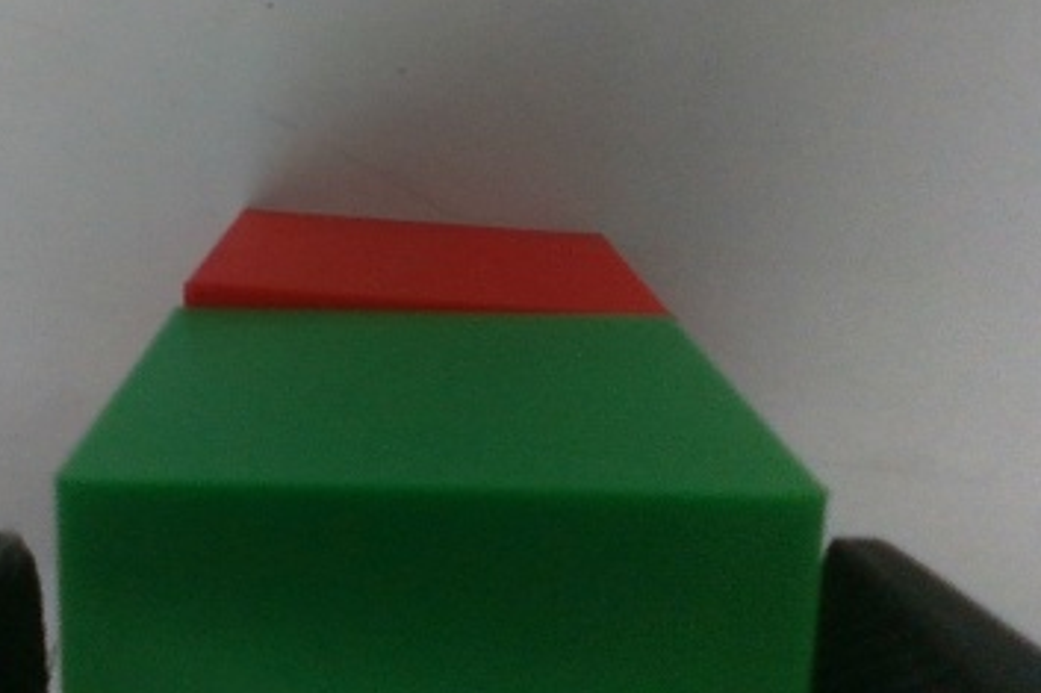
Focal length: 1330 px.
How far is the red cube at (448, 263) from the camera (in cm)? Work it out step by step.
Physical size ≈ 5.3 cm
Edge pixels: (208, 258), (630, 267)
Apparent size = √((630 − 208)² + (267 − 258)²) = 422 px
Distance from the camera = focal length × physical size / apparent size = 1330 × 5.3 / 422 = 16.7 cm
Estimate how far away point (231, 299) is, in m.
0.150
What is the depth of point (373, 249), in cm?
16.9
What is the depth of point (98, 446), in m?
0.109
